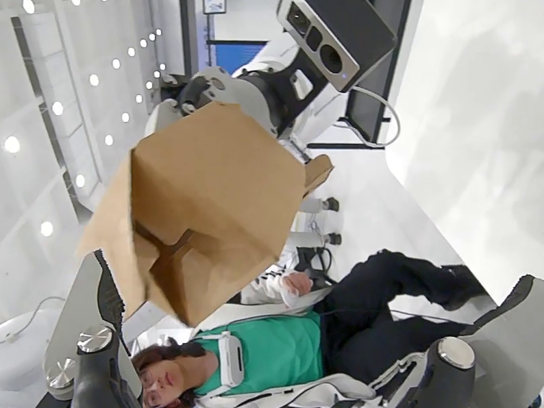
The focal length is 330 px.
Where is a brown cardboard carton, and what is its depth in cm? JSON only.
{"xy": [197, 212], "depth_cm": 14.9}
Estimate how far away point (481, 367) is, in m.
0.076
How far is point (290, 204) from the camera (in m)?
0.177
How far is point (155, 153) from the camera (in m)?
0.146
